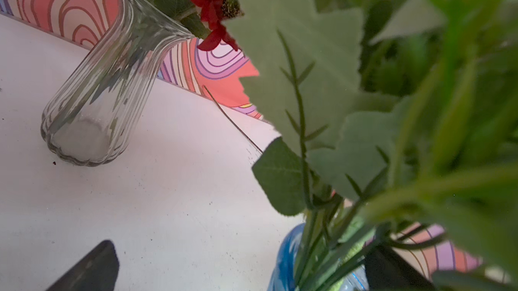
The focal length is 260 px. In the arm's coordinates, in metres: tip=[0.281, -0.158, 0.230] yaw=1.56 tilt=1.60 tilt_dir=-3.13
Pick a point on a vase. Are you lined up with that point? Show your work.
Vase: pixel (92, 112)
Going straight down, the gripper lands at: (240, 255)
Offset right in the picture ≈ -0.103 m
Offset up in the picture ≈ 0.200 m
Picture right, in the arm's axes = (cos(yaw), sin(yaw)) = (cos(1.56), sin(1.56)) = (0.011, 1.000)
Picture up, in the arm's axes = (-sin(yaw), cos(yaw)) = (-1.000, 0.011)
Move = offset right * picture right + offset up * picture up = -0.103 * (0.011, 1.000) + 0.200 * (-1.000, 0.011) = (-0.201, -0.101) m
New position = tip + move = (0.281, -0.158) + (-0.201, -0.101) = (0.080, -0.259) m
Length of the move = sqrt((-0.201)^2 + (-0.101)^2) = 0.225 m
Lined up (within 0.02 m)? 0.225 >= 0.02, so no
